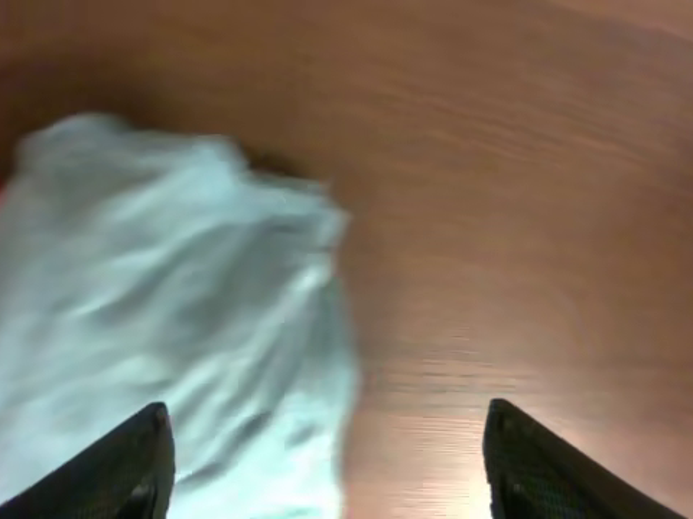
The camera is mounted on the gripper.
depth at the grey garment located at 158,317: 0.185 meters
the surface at 628,64 camera distance: 0.326 meters
measured depth of the surface at 266,160: 0.275 meters
farther object (the surface at 481,127 | the surface at 117,214): The surface at 481,127
